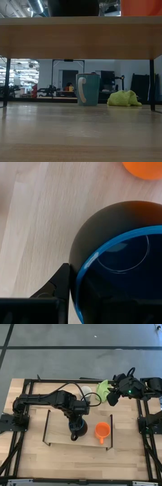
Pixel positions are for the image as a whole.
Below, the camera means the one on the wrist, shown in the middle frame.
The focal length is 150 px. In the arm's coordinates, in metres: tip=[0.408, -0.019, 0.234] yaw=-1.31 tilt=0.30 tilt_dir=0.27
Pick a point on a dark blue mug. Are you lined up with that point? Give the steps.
Dark blue mug: pixel (131, 274)
Where the gripper would land: (65, 247)
Offset right in the picture ≈ 0.066 m
Offset up in the picture ≈ -0.016 m
Picture right, in the arm's axes = (cos(yaw), sin(yaw)) = (cos(-1.31), sin(-1.31)) = (0.258, -0.966)
Picture up, in the arm's axes = (-sin(yaw), cos(yaw)) = (0.966, 0.258)
Move = offset right × picture right + offset up × picture up = 0.066 × (0.258, -0.966) + (-0.016) × (0.966, 0.258) = (0.002, -0.068) m
Target = tip + move = (0.408, -0.019) + (0.002, -0.068) = (0.410, -0.087) m
Length of the move = √(0.002² + (-0.068)²) = 0.068 m
Lined up (within 0.02 m)? 0.068 ≥ 0.02, so no
